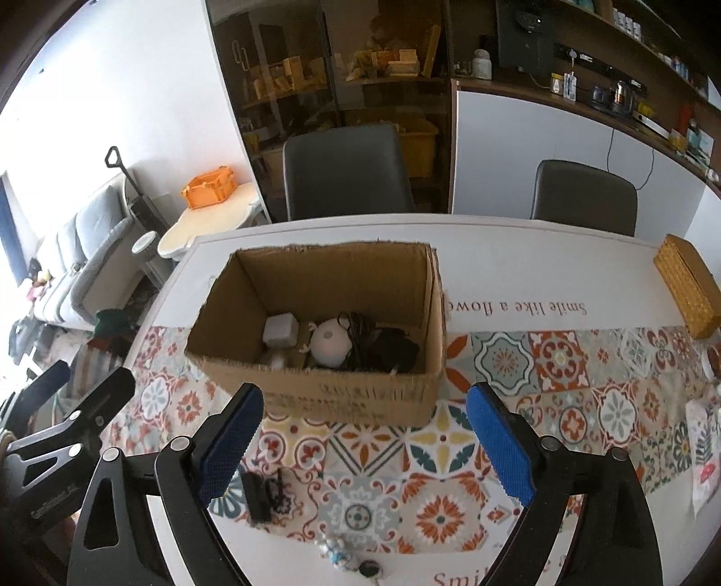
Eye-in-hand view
Who's closer to the camera, the point at (209, 129) or the small grey cube located at (280, 331)?

the small grey cube located at (280, 331)

Looking at this photo, what's the depth of the black adapter located at (388, 350) (centimeters)?

roughly 33.1 centimeters

For the point at (370, 307) and the open cardboard box located at (347, 397), how much farther from the camera is the first (centimeters)?

roughly 12.9 centimeters

how far away is the point at (223, 444) from the camera in this shot
[centimeters]

roughly 7.4 centimeters

Depth-wise, which is further back, the point at (417, 193) or the point at (244, 395)?

the point at (417, 193)

Determine the distance from the open cardboard box located at (347, 397) to the point at (209, 129). [centimeters]

roughly 166.2 centimeters

In the actual world, the point at (223, 444) is how far from the black adapter located at (388, 350) (centimeters)?

roughly 26.7 centimeters

which is deeper the point at (550, 301) or the point at (265, 155)

the point at (265, 155)

